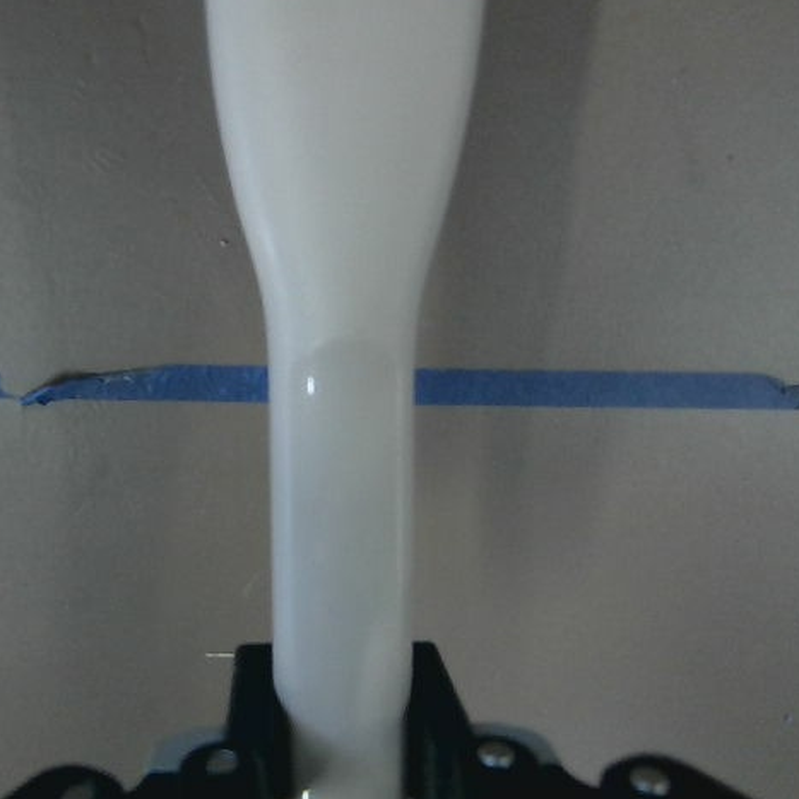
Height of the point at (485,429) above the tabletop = 0 centimetres
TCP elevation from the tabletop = 6 centimetres
